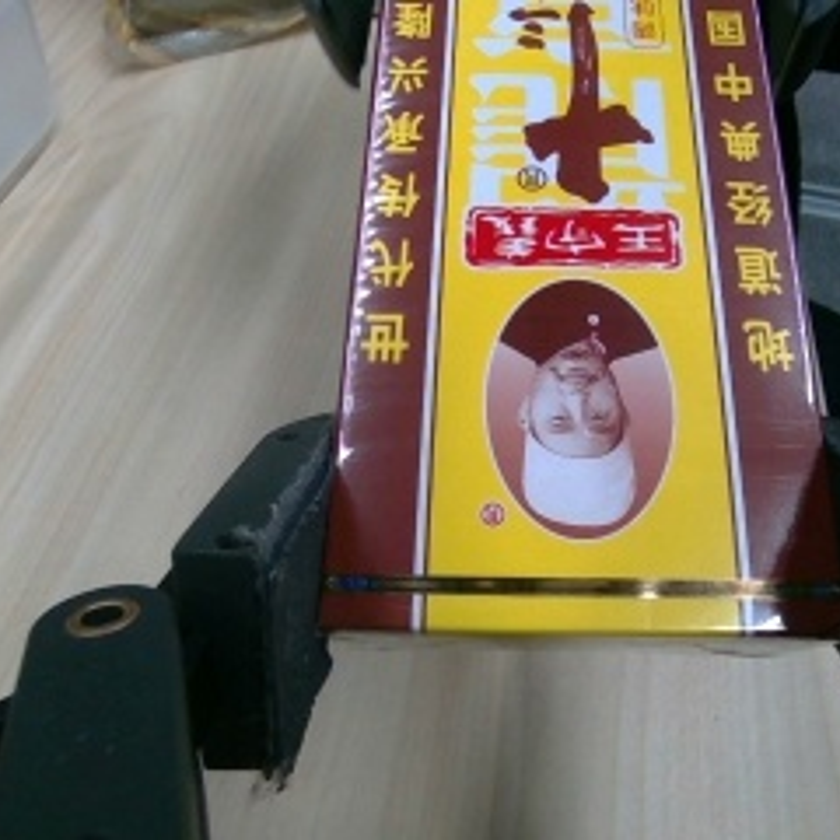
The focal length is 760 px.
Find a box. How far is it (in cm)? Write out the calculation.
Position in the image: (582, 481)
Opposite edges: (351, 320), (806, 320)
Span in the image = 806 - 351 = 455 px
True span ~ 5.7 cm
Distance from the camera = focal length * true span / span in the image = 760 * 5.7 / 455 = 9.5 cm
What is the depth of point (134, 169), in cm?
26.0
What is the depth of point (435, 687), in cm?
16.6
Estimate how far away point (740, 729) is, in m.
0.167
